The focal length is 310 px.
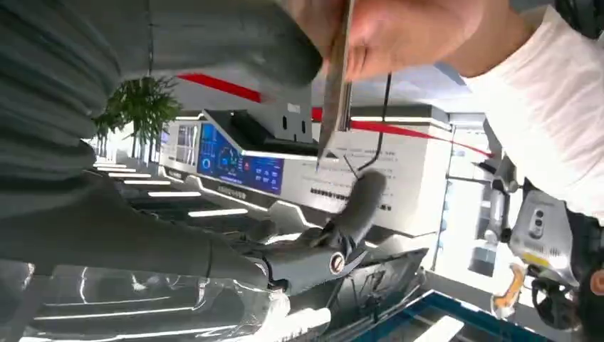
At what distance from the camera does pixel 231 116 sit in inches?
46.73

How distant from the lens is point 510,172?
1.656m

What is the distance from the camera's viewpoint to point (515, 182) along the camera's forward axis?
1.665 meters

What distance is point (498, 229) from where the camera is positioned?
1676mm
